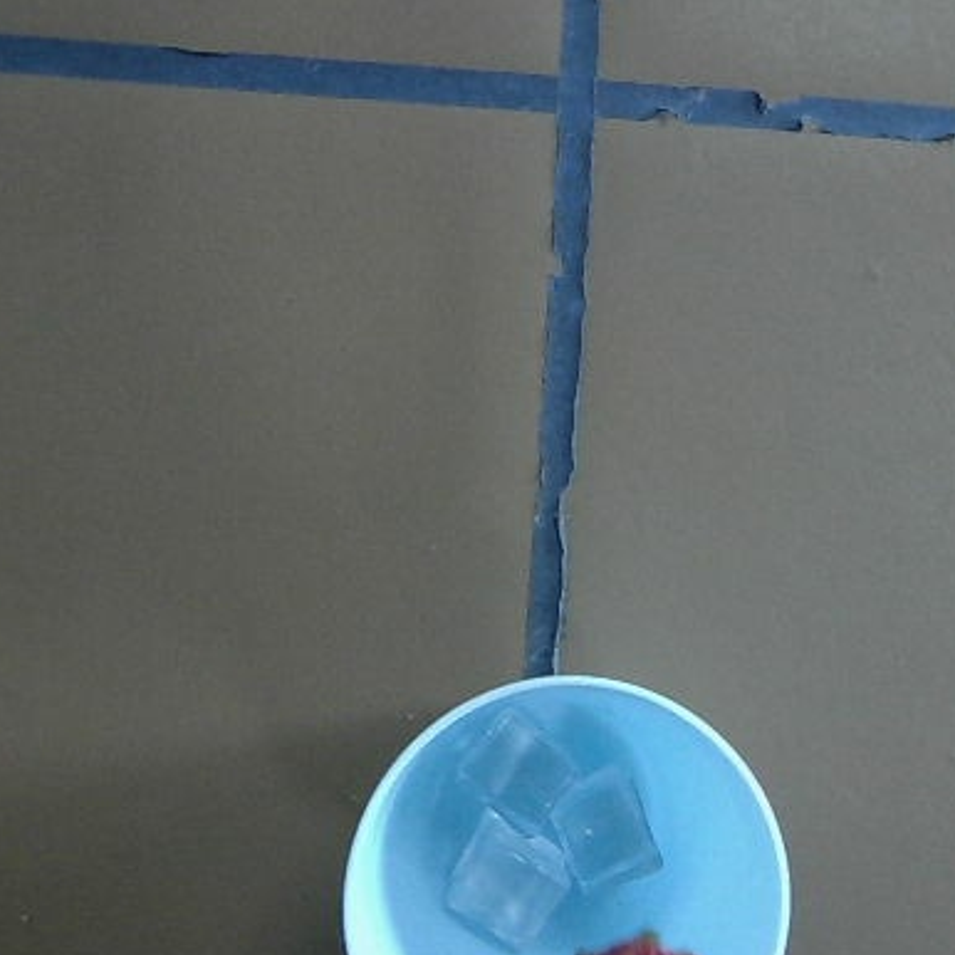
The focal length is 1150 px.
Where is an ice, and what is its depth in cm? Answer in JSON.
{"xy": [508, 884], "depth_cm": 26.4}
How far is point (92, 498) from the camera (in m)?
0.281
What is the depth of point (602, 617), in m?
0.286
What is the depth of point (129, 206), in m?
0.287
